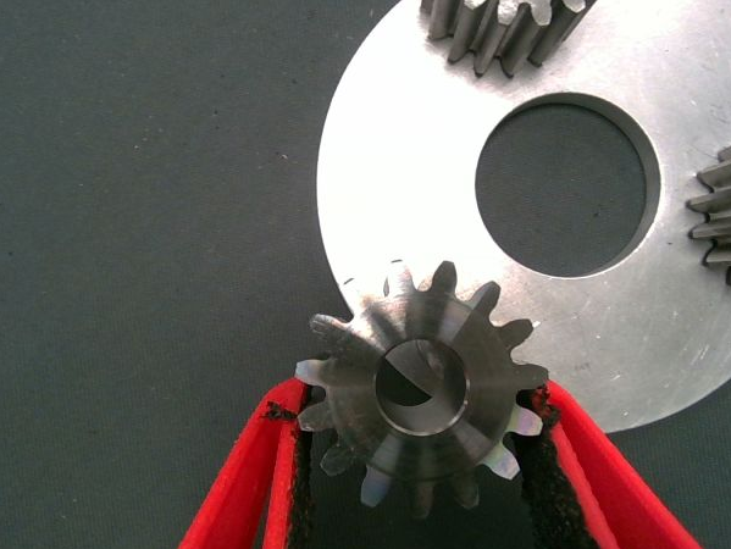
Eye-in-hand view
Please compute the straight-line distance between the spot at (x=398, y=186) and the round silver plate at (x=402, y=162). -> 0.007 meters.
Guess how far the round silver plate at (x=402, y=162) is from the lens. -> 0.133 meters.
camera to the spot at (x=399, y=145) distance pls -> 0.133 meters.
